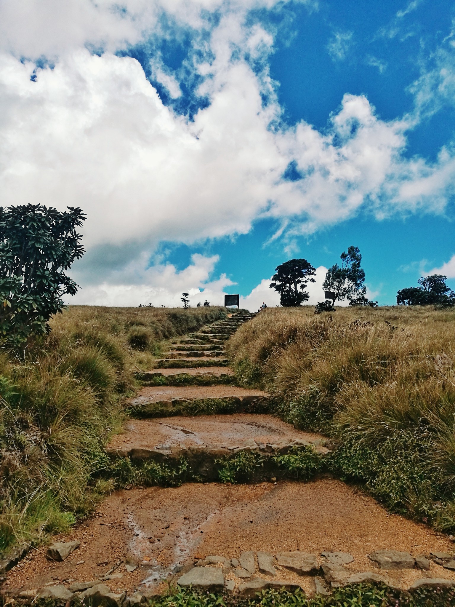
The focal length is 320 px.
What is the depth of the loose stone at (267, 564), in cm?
263.5
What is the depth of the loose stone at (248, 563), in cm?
267.0
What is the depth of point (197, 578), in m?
2.459
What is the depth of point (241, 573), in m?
2.539
